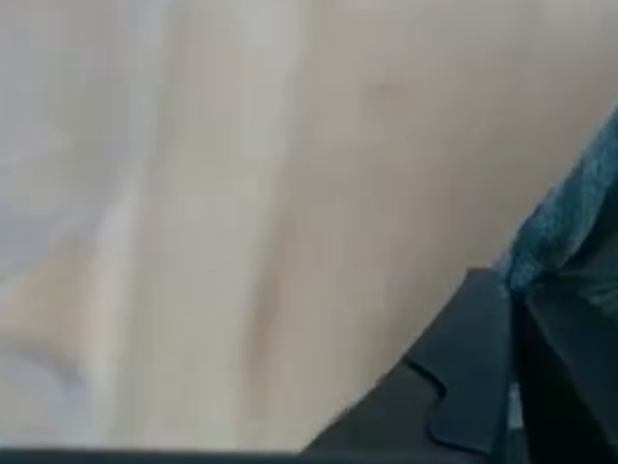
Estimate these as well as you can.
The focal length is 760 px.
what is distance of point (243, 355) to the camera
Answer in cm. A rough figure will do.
About 19 centimetres.
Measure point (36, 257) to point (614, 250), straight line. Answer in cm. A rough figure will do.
Roughly 14 centimetres in a straight line.
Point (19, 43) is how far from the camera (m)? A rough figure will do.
0.19 metres from the camera.
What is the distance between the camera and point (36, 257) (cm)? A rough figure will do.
Estimated at 20 centimetres.
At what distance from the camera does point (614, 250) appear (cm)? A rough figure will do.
It's 11 centimetres away.
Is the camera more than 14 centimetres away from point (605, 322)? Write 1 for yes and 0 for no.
0
